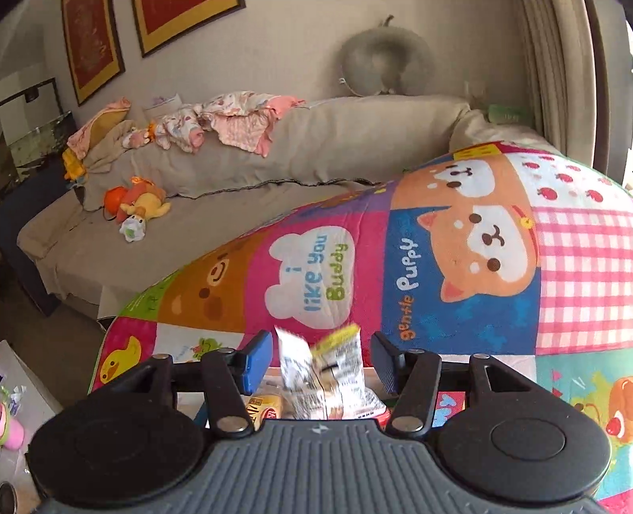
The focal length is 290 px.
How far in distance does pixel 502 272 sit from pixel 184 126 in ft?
3.860

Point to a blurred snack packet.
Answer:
(324, 380)

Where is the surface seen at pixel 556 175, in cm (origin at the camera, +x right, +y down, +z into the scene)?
(36.0, -12.7, 32.7)

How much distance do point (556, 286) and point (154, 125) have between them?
1748mm

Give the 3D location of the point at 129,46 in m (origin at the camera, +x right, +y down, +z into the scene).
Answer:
(-1.092, -1.236, 1.139)

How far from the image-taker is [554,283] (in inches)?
10.67

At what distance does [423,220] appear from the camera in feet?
1.186

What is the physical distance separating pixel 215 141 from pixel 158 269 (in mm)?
567

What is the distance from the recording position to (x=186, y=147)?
1.100 metres

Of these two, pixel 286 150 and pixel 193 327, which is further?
pixel 286 150

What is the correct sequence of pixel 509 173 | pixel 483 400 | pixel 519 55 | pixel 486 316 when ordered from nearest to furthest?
1. pixel 483 400
2. pixel 486 316
3. pixel 509 173
4. pixel 519 55

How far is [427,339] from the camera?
32.9 centimetres

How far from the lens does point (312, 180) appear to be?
102.8 centimetres

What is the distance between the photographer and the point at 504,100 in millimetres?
804

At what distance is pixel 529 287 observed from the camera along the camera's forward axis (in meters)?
0.284

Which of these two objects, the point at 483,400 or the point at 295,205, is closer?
the point at 483,400

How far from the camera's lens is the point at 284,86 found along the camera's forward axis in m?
1.066

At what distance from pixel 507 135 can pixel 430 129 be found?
25.5 centimetres
